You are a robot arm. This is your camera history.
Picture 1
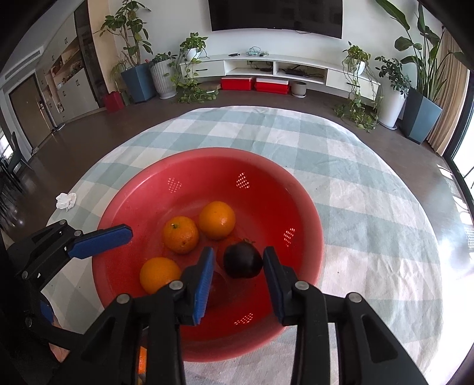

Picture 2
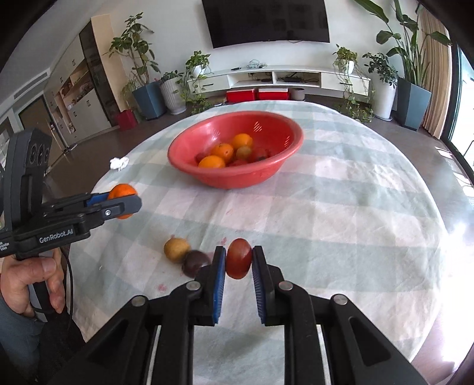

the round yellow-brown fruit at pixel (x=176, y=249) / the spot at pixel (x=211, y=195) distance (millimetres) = 104
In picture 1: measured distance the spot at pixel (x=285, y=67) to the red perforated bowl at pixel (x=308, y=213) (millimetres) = 2401
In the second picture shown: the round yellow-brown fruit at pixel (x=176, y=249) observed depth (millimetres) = 175
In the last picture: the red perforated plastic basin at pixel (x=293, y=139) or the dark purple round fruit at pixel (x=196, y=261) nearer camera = dark purple round fruit
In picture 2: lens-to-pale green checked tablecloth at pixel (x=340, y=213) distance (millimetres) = 184
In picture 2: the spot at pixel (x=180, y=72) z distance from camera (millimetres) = 2148
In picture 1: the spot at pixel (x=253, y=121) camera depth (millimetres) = 324
